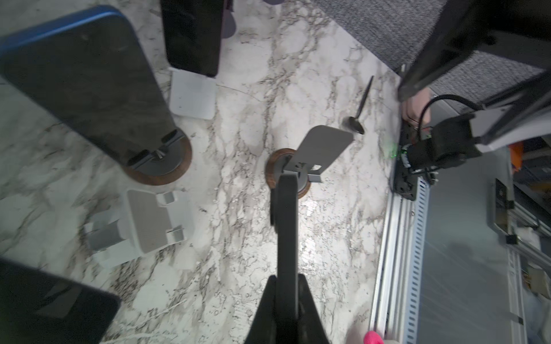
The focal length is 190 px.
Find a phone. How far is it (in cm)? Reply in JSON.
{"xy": [192, 18], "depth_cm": 23.8}
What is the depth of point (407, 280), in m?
0.420
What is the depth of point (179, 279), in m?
0.265
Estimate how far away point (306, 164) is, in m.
0.295
